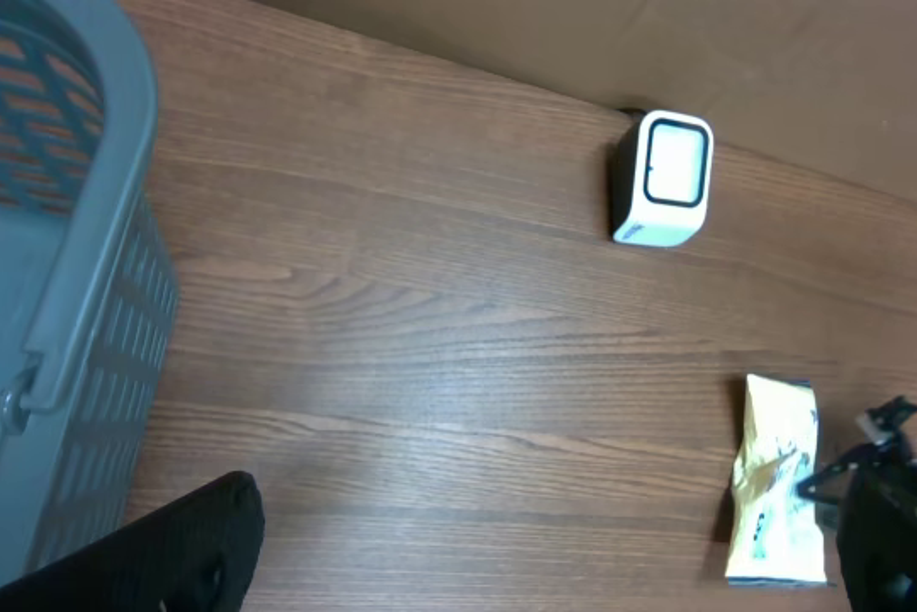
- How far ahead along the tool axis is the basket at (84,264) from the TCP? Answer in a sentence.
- The fingertips would draw even with the basket at (84,264) after a forward move of 11.0 centimeters.
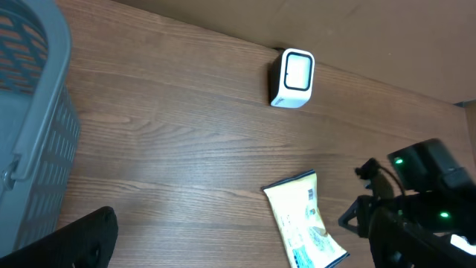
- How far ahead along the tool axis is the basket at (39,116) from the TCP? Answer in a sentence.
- The fingertips would draw even with the basket at (39,116) after a forward move of 11.0 centimeters.
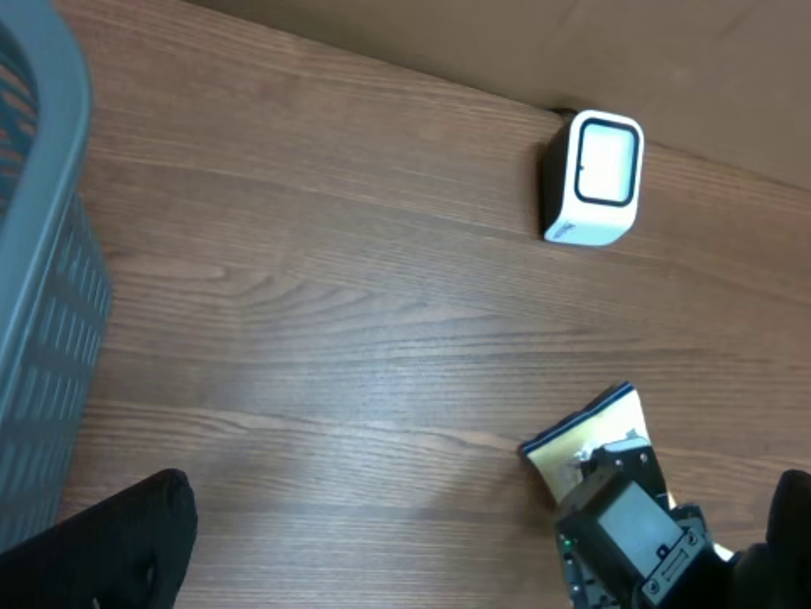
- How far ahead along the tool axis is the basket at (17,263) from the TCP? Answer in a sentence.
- The fingertips would draw even with the basket at (17,263) after a forward move of 11.0 centimeters.
